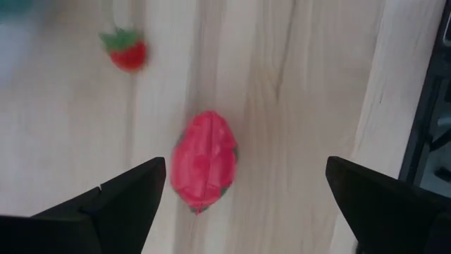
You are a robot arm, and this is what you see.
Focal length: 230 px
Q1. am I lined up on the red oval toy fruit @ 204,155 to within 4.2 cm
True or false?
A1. true

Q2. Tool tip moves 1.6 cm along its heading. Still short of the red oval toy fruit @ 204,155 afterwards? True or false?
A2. true

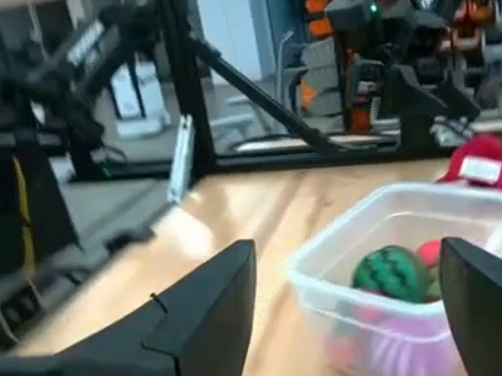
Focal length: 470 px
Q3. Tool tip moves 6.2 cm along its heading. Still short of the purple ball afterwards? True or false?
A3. true

